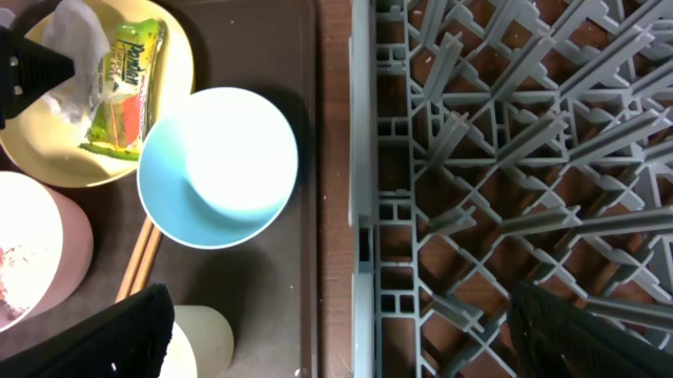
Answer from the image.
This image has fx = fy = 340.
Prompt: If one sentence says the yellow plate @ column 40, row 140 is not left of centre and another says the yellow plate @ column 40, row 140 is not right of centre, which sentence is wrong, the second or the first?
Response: the first

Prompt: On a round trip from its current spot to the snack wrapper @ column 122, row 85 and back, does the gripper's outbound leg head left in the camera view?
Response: yes

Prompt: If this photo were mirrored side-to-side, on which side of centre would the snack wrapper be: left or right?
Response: right

